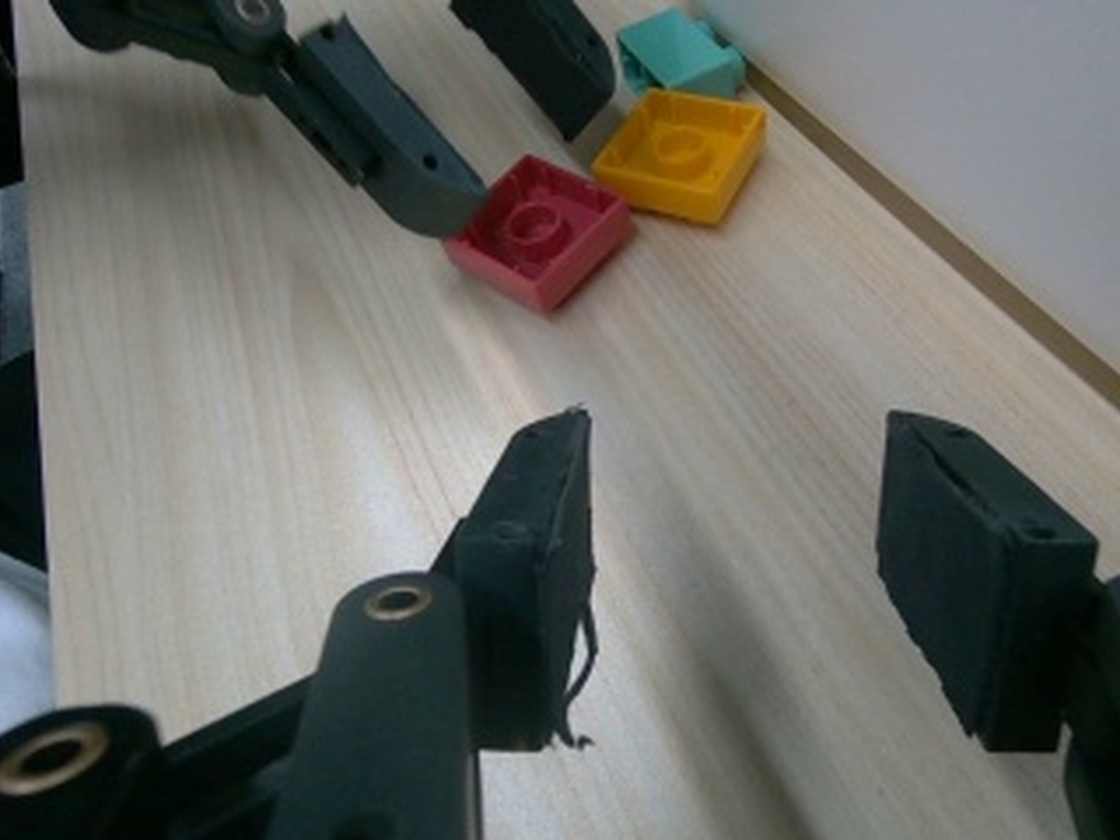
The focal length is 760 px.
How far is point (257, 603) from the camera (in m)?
0.14
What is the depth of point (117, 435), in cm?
17.2
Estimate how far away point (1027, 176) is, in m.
0.13
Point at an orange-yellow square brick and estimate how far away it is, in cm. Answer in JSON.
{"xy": [680, 155], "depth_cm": 18.8}
